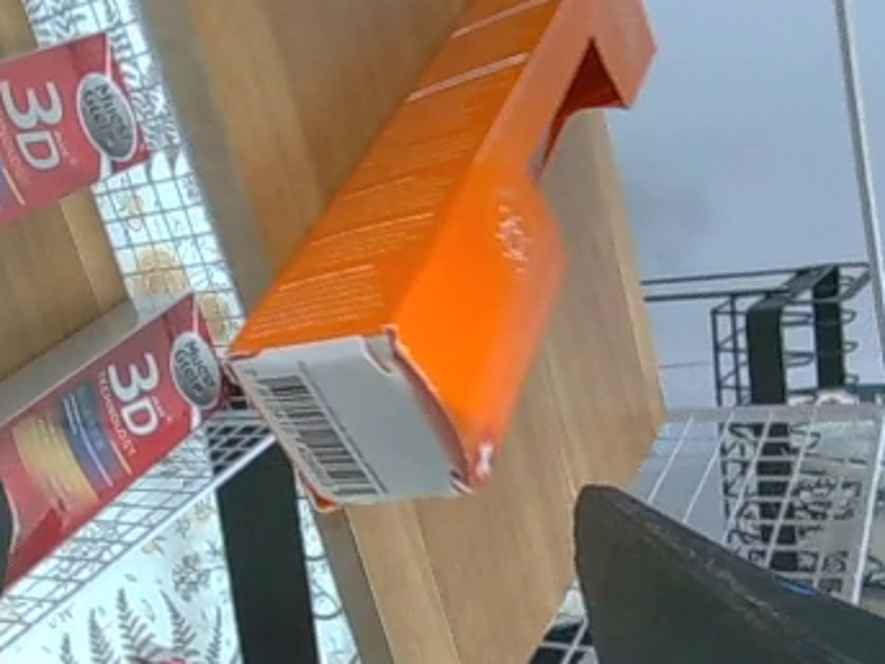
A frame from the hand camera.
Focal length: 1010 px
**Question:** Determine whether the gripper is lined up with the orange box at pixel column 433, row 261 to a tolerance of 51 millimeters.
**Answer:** Yes

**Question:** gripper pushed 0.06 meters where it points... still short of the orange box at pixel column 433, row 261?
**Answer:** No

